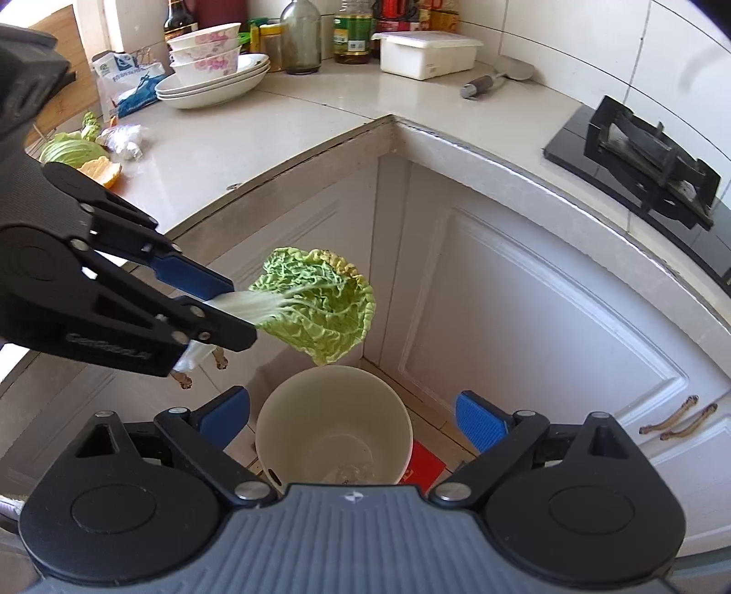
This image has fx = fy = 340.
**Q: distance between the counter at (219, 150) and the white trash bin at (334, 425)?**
~57.4cm

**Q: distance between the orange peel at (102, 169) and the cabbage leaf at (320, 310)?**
~31.4cm

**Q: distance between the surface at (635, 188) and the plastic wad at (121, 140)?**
~62.7cm

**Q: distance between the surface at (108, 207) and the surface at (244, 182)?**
~13.8cm

